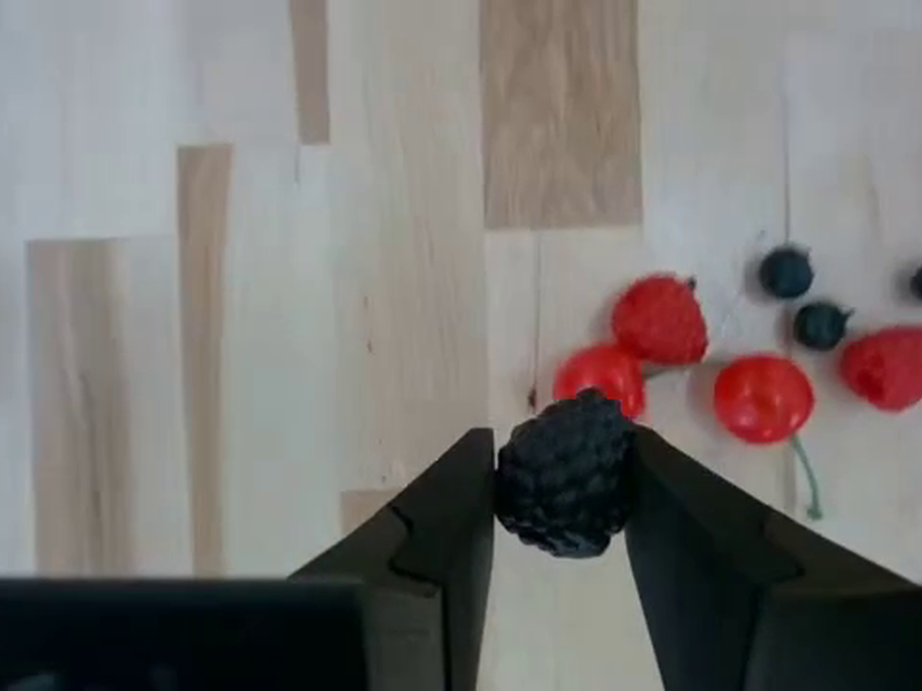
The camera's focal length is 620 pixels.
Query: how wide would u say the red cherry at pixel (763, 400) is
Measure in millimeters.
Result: Probably around 25 millimeters.
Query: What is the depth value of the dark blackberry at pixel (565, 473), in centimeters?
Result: Around 9.1 centimeters.
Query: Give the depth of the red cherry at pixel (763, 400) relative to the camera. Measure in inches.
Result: It's 6.4 inches away.
